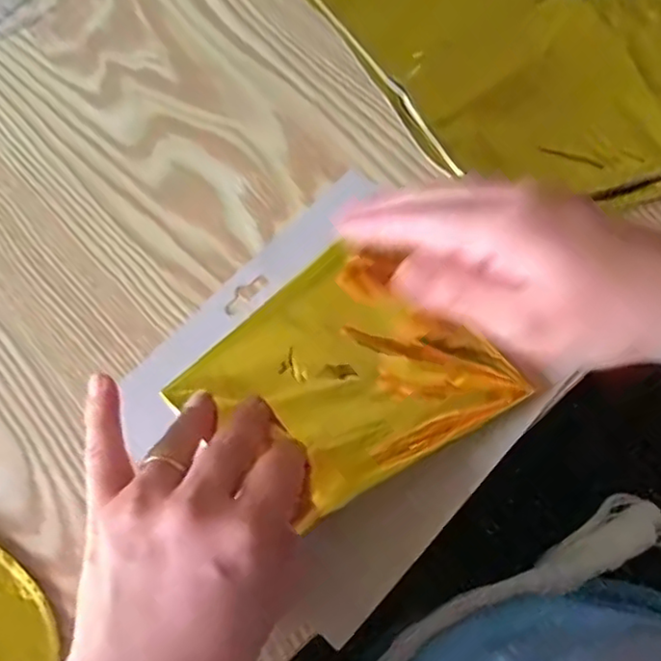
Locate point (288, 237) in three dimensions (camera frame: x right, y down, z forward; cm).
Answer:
(-2.1, -4.8, 36.5)

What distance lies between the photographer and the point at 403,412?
1.056 feet

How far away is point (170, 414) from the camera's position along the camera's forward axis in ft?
1.066

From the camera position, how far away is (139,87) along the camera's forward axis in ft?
1.331

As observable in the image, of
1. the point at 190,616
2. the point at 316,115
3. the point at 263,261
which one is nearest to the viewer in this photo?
the point at 190,616

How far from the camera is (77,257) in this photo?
365 mm

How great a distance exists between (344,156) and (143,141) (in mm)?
112

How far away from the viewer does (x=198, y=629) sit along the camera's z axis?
22.4 cm

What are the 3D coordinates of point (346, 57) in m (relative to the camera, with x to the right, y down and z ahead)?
(0.011, -0.159, 0.414)

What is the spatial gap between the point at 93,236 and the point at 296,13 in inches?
7.27

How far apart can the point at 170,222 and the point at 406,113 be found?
0.480 ft

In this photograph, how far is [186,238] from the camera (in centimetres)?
36.8

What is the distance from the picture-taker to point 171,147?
1.279ft

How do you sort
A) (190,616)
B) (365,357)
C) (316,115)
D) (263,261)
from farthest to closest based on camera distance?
1. (316,115)
2. (263,261)
3. (365,357)
4. (190,616)

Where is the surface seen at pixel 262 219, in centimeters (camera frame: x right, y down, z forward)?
(-3.5, -5.8, 37.1)

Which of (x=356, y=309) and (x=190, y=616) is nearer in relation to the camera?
(x=190, y=616)

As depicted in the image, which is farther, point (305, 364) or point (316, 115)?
point (316, 115)

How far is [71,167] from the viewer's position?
0.386 metres

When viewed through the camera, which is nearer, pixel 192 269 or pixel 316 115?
pixel 192 269

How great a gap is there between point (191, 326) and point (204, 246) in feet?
0.152

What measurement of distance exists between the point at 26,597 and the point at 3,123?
10.17 inches

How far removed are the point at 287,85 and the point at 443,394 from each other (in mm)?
207

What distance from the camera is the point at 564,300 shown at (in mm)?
241
